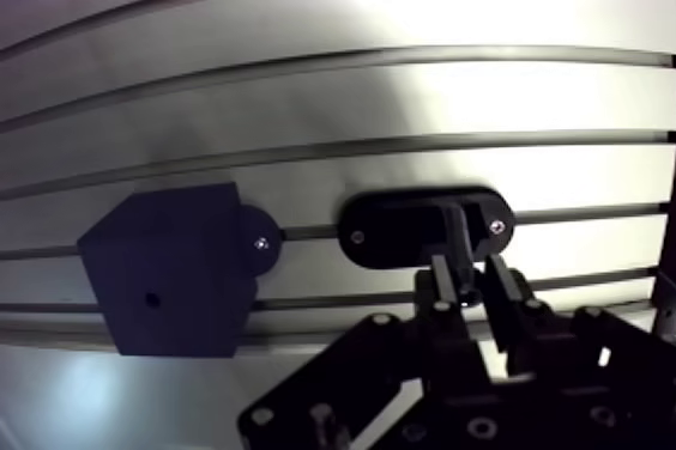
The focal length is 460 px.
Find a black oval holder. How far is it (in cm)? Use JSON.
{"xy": [396, 227], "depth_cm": 26.1}
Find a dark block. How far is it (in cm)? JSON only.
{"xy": [168, 287], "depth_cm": 21.0}
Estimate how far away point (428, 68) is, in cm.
23.7
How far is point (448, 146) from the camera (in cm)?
26.0
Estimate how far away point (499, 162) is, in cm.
26.0
